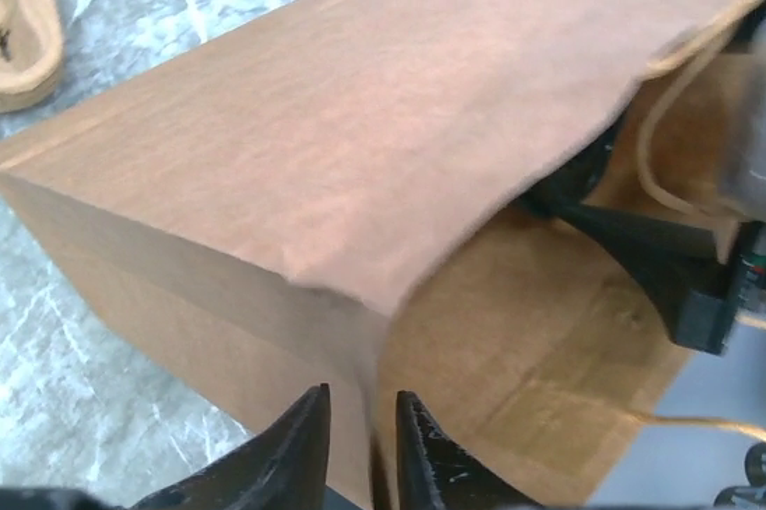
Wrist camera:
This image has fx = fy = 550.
- the brown paper bag near (x=266, y=207) distance along gripper axis: 1.8 in
- gripper lateral delta to the brown paper bag near (x=266, y=207): Left: 1.1 in
